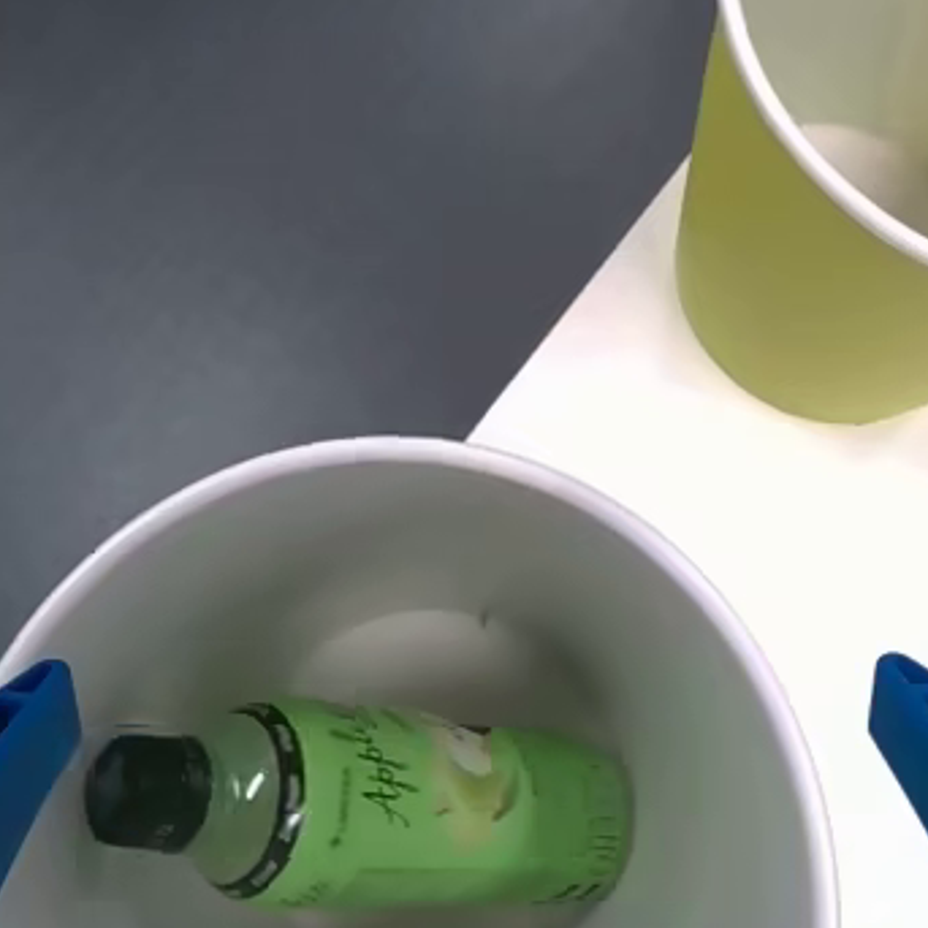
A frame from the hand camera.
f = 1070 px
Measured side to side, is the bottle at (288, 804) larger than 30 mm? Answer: yes
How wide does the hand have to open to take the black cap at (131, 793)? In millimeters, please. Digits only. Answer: 34
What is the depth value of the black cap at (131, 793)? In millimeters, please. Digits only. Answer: 285
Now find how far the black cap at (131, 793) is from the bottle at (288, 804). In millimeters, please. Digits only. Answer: 46
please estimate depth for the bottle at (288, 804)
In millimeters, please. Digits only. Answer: 309
